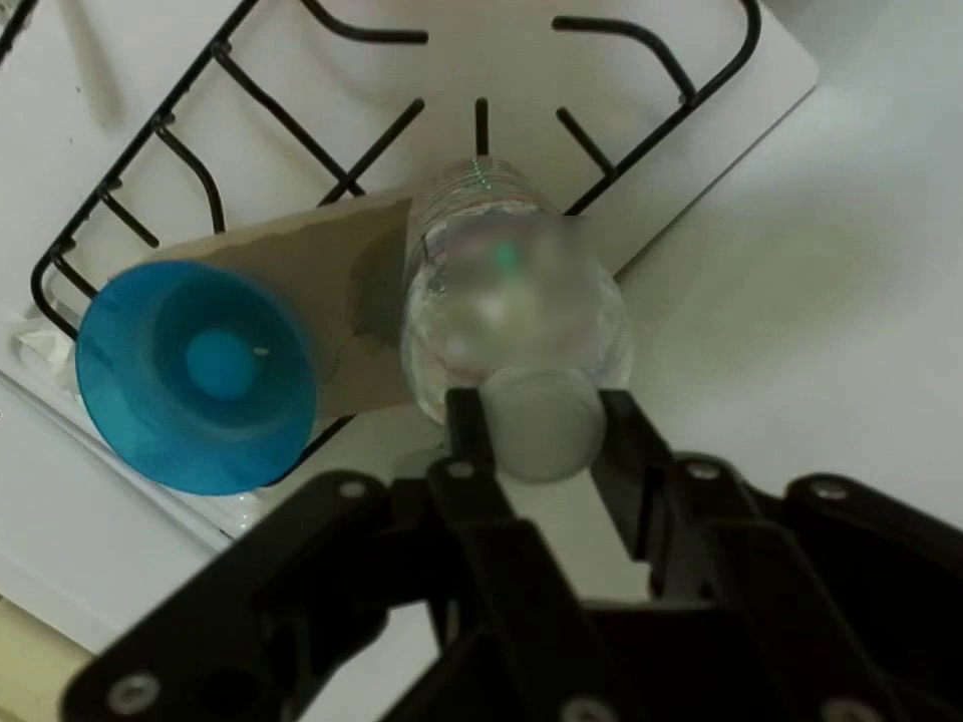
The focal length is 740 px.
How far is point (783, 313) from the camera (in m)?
0.48
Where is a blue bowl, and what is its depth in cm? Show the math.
Location: (193, 357)
Edge pixels: (77, 344), (314, 414)
Size in pixels = √((314 - 77)² + (414 - 344)²) = 247 px
Actual size ≈ 12.0 cm
Depth = focal length · actual size / size in pixels = 740 · 12.0 / 247 = 36.0 cm
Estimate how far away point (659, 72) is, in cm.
43.3
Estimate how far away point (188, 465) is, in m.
0.39
